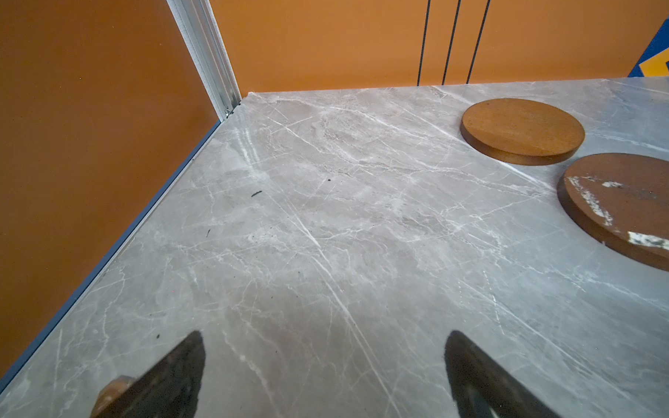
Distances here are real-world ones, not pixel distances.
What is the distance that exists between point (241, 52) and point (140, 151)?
0.238 meters

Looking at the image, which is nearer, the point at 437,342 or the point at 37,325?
the point at 437,342

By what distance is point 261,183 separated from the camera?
0.893 ft

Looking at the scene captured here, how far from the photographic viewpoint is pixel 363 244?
0.681 ft

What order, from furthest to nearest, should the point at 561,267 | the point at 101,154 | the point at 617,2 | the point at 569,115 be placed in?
the point at 617,2 > the point at 569,115 > the point at 101,154 > the point at 561,267

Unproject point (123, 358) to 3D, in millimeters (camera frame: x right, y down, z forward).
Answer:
(-146, 97, 168)

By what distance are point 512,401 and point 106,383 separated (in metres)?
0.225

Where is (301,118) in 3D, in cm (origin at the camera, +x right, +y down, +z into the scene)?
(-4.9, -12.2, 35.5)

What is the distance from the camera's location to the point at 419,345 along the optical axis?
15.8 cm

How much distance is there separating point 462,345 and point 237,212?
0.719 ft

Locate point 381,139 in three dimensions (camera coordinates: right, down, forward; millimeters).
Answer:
(55, -79, 301)

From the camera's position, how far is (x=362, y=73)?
0.408 meters

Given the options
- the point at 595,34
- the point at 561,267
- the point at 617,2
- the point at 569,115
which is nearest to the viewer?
the point at 561,267

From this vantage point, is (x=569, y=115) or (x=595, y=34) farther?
(x=595, y=34)

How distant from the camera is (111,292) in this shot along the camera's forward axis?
203mm

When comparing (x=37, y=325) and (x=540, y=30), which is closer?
(x=37, y=325)

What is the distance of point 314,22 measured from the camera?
36.7 cm

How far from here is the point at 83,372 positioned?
16.5cm

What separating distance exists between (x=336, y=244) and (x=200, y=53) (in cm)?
38.6

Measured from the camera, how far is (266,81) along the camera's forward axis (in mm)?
441

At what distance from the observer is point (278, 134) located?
1.095ft

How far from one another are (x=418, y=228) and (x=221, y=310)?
0.546ft

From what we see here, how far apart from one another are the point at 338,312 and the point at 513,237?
145 millimetres
